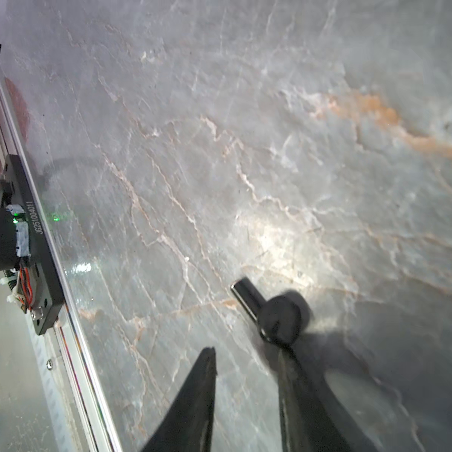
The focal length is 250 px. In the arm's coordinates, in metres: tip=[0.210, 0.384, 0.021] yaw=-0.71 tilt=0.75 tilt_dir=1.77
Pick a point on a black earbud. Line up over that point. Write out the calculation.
Black earbud: at (278, 317)
Going straight down, the gripper lands at: (261, 351)
Error right in the image ≈ 0.010 m
Error up in the image ≈ 0.018 m
Image right, in the arm's axes = (cos(yaw), sin(yaw)) = (cos(-0.71), sin(-0.71)) = (0.758, -0.652)
Image up, in the arm's axes = (-sin(yaw), cos(yaw)) = (0.652, 0.758)
Move = error right × image right + error up × image up = 0.010 × (0.758, -0.652) + 0.018 × (0.652, 0.758) = (0.019, 0.007) m
Target = tip + move = (0.210, 0.384) + (0.019, 0.007) = (0.229, 0.391) m
Length of the move = √(0.019² + 0.007²) = 0.02025 m
Lined up before moving (within 0.02 m)? 0.02025 ≥ 0.02, so no
